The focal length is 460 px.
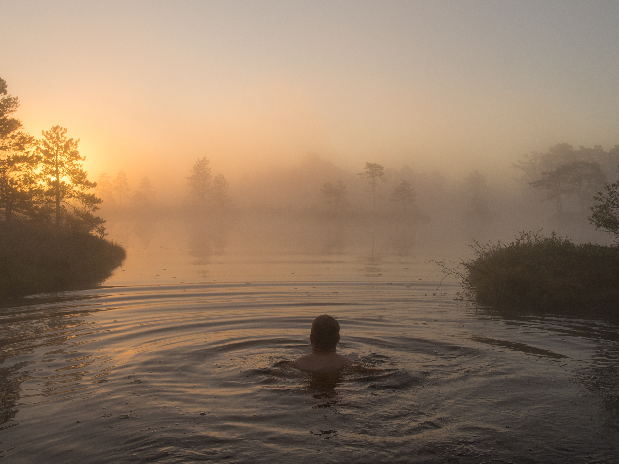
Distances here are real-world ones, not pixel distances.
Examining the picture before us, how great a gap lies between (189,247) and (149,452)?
4036 cm

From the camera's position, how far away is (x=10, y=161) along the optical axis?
34504 mm

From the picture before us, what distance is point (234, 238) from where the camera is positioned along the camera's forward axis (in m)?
61.7

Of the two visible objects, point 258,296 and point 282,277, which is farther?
point 282,277

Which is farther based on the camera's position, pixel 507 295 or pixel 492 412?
pixel 507 295

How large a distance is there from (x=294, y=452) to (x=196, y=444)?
1.16 metres

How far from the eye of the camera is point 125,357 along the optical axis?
9.43m

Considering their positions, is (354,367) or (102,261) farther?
(102,261)

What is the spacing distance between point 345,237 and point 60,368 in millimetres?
61669

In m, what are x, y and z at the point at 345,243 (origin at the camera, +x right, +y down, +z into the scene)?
(4.41, 1.44, 53.98)

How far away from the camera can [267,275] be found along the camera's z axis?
954 inches

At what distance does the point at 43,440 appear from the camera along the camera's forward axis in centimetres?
575

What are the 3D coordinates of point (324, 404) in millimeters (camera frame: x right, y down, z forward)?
(235, 2498, 6618)

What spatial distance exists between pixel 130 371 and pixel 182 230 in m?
72.5

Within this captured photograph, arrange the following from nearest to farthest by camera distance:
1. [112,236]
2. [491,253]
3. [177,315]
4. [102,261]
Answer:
[177,315] → [491,253] → [102,261] → [112,236]

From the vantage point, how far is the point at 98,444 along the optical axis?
5597 millimetres

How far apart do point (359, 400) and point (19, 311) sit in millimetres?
12688

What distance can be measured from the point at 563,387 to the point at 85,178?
43.7 meters

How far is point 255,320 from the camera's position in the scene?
13052mm

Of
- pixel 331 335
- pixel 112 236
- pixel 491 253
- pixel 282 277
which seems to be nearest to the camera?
pixel 331 335

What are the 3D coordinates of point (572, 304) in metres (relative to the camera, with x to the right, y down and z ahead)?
(9.07, 2.53, 15.01)

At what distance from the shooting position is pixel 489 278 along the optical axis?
17.1 m

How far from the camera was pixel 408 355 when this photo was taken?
9.20 meters
